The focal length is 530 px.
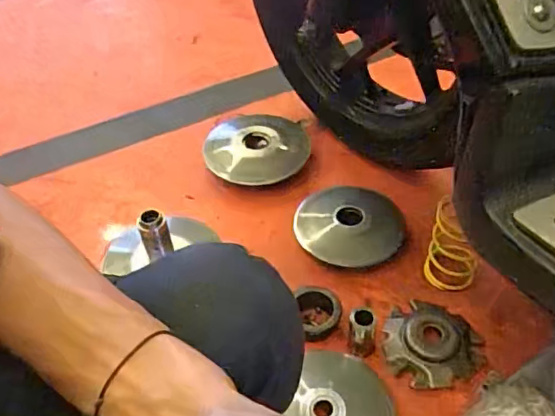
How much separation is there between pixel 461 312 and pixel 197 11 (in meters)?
1.065

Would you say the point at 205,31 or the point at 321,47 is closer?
the point at 321,47

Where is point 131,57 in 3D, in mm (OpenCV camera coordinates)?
(-414, -426, 1501)

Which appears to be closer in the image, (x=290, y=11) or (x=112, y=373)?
(x=112, y=373)

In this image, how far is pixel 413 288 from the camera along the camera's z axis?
732mm

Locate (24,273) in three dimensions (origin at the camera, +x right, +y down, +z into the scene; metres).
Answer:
(-0.131, 0.034, 0.274)

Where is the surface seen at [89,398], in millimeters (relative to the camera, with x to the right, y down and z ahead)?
(-85, 86, 239)

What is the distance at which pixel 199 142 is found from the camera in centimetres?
95.5

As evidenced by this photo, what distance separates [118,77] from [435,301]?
1.172 m

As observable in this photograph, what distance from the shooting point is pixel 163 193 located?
2.991 ft

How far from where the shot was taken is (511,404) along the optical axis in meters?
0.550

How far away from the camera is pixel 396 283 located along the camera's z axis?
29.08 inches

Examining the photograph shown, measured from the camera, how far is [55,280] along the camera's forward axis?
27.1cm

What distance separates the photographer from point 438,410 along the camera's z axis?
2.007 feet

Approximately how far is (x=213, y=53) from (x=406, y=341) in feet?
3.184

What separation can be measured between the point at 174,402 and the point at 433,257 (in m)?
0.576

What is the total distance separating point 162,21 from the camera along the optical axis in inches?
56.95

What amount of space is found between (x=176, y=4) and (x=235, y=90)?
0.533 meters

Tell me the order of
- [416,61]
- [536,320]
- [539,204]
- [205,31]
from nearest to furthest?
1. [539,204]
2. [536,320]
3. [416,61]
4. [205,31]

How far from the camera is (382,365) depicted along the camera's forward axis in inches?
25.48

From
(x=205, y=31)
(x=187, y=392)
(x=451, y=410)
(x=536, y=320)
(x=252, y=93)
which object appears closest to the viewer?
(x=187, y=392)

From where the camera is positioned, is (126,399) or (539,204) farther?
(539,204)

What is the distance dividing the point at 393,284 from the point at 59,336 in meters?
0.554
